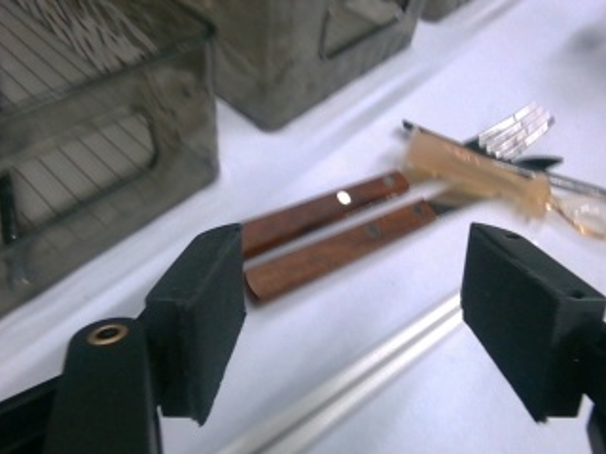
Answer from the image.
Find the depth of pixel 277,269.
a) 11.1 inches b) 3.9 inches c) 6.6 inches
c) 6.6 inches
Camera-wise, pixel 436,199 or pixel 194,400, which is closer?
a) pixel 436,199 b) pixel 194,400
b) pixel 194,400
At what distance from the camera does pixel 459,392 appear?
a) 6.1 inches b) 9.7 inches c) 3.9 inches d) 2.4 inches
a) 6.1 inches
depth of pixel 216,156
a) 16.5 inches b) 1.6 inches c) 3.5 inches d) 7.6 inches
d) 7.6 inches
What is the distance between the camera and pixel 33,212?
a) 13.3 inches b) 2.1 inches c) 7.2 inches d) 3.9 inches
c) 7.2 inches
So how far away from us is pixel 339,99 in this picture?
a) 10.0 inches b) 5.7 inches
a) 10.0 inches
